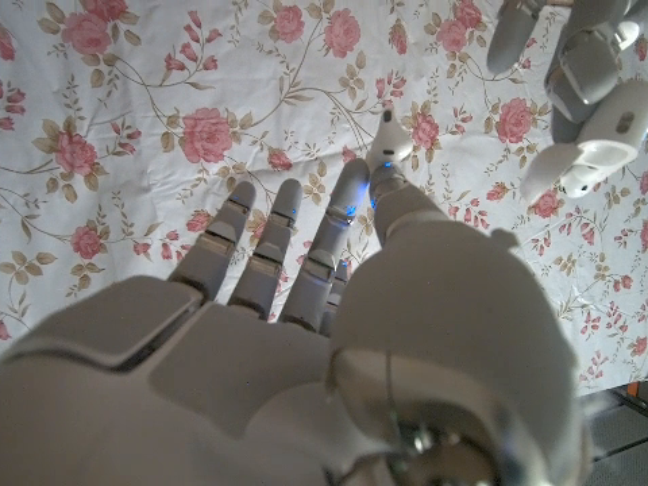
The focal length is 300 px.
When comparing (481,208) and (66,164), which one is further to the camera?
(481,208)

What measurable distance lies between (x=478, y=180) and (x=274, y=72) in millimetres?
432

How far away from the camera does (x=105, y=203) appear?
47.7cm

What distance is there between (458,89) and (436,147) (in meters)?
0.10

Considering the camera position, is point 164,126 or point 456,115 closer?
point 164,126

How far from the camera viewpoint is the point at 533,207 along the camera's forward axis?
65.0 centimetres

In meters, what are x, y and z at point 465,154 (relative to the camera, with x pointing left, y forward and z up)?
(-0.276, 0.597, 0.159)

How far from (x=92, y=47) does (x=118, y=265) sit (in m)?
0.30

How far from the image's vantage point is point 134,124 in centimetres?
46.2

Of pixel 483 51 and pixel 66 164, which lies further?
pixel 483 51

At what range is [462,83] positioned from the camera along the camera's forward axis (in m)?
0.57

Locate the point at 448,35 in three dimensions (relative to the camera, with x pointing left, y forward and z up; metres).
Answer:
(-0.223, 0.552, 0.342)

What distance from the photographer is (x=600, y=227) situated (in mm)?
696

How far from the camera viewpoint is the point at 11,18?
0.41 metres

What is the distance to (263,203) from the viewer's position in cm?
52.7

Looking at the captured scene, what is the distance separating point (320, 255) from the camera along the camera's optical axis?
0.474 ft

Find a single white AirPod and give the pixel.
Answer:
(385, 135)

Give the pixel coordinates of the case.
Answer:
[605, 114]

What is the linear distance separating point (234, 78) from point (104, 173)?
0.25 m
